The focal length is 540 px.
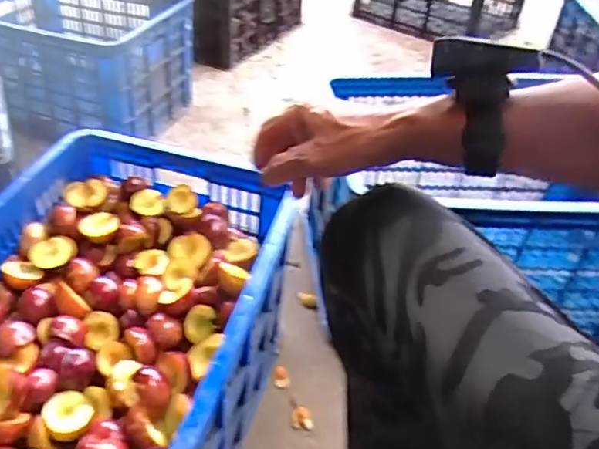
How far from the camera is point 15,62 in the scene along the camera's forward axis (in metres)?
1.172

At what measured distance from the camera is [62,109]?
1261 mm

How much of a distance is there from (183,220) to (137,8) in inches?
32.57

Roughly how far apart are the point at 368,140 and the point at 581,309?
2.015ft

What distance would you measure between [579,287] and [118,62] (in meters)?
0.954

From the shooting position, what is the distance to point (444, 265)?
439 millimetres

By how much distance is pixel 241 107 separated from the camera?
1564 millimetres

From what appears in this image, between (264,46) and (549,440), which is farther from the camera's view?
(264,46)

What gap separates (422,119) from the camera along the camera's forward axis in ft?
1.439

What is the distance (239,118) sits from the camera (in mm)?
1546

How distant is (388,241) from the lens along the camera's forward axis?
0.444m

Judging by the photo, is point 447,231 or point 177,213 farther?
point 177,213

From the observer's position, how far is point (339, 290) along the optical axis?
478mm

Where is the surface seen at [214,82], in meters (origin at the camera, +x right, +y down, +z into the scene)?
(-0.268, -0.447, 1.653)

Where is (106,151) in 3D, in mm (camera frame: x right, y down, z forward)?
(-297, -111, 787)

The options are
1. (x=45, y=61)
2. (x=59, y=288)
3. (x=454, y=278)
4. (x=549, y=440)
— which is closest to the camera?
(x=549, y=440)

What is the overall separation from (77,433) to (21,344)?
12.2 cm

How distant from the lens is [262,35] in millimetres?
1879

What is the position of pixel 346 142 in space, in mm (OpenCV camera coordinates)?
(35, -68, 453)

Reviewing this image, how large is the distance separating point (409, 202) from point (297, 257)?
62.4 cm

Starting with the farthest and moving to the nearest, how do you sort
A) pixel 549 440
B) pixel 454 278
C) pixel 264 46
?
pixel 264 46, pixel 454 278, pixel 549 440

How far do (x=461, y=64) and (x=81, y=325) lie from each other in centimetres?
50.1

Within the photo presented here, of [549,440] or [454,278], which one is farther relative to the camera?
[454,278]
